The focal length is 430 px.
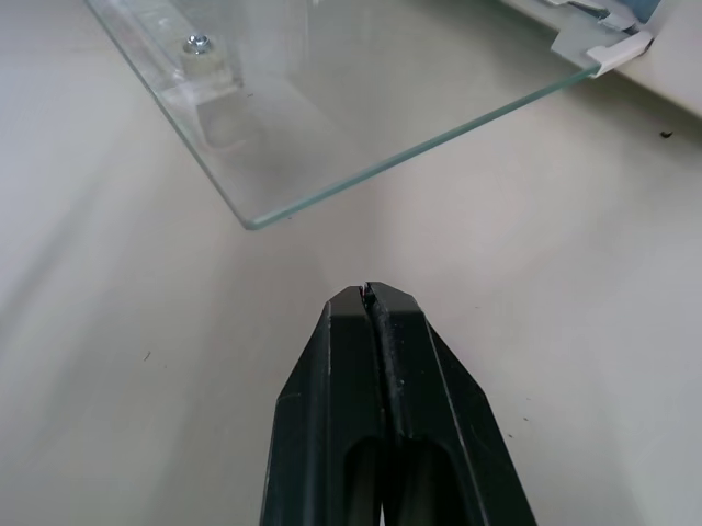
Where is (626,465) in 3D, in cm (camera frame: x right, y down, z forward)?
(6.4, 4.6, 9.7)

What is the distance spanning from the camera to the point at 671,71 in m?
0.140

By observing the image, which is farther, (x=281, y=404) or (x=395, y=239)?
(x=395, y=239)

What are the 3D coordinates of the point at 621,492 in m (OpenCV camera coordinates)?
(0.061, 0.051, 0.094)

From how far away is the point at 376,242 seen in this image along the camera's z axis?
0.433 feet

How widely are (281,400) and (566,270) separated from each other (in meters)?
0.100

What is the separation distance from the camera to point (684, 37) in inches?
5.29

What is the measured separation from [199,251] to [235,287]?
1.9cm

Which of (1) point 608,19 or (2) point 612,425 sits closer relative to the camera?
(2) point 612,425

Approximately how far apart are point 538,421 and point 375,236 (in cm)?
6.6

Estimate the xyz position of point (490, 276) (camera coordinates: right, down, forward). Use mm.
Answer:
(43, 4, 127)

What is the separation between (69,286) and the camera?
0.131m

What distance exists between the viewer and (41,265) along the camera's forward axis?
0.136 m

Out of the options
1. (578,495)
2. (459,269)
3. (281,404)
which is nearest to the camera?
(281,404)

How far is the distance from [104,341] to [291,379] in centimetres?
7.7

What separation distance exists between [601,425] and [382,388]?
0.071m

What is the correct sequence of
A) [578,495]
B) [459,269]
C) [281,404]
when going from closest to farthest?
[281,404] → [578,495] → [459,269]

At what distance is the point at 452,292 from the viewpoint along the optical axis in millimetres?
124

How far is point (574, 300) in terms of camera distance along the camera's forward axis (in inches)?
4.79

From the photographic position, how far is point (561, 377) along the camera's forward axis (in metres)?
0.109

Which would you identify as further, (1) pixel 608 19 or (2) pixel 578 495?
(1) pixel 608 19

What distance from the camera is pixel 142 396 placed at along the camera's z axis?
110 mm
